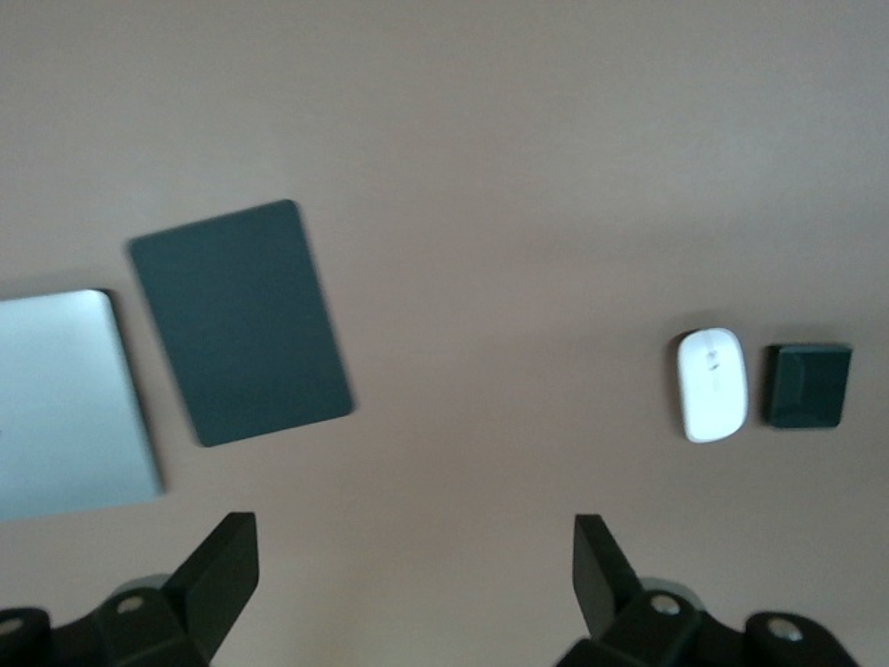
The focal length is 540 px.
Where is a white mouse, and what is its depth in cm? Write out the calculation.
Pixel: (711, 357)
Edge pixels: (679, 388), (746, 381)
Span in pixels = sqrt((746 - 679)^2 + (388 - 381)^2) = 67 px
Actual span ≈ 6.2 cm
Depth = focal length * actual span / span in pixels = 540 * 6.2 / 67 = 50.0 cm
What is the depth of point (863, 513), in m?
0.566
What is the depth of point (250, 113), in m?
0.462
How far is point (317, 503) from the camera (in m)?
0.543
